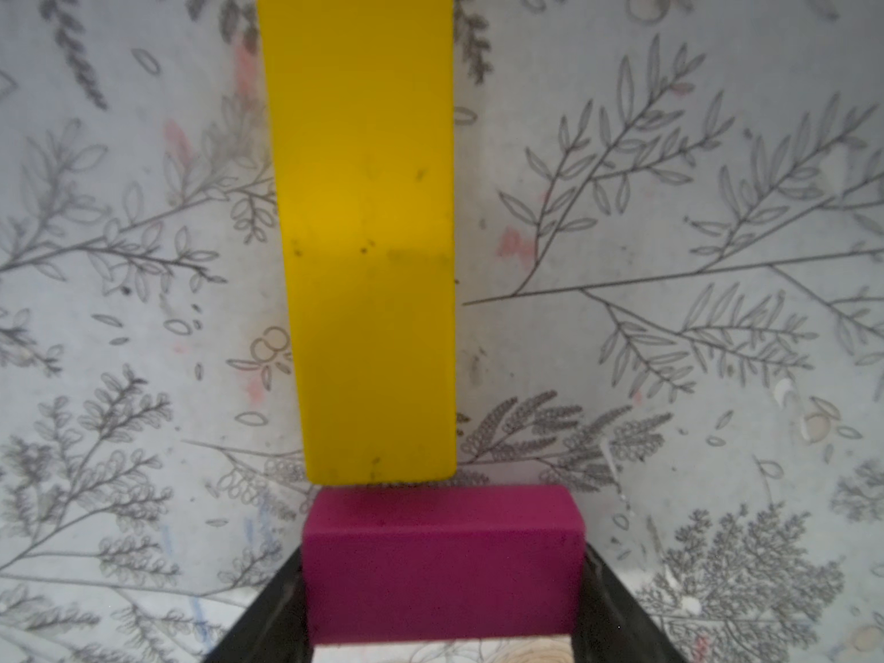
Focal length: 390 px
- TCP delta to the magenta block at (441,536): Left by 0.0 inches, up by 0.7 inches, back by 0.3 inches
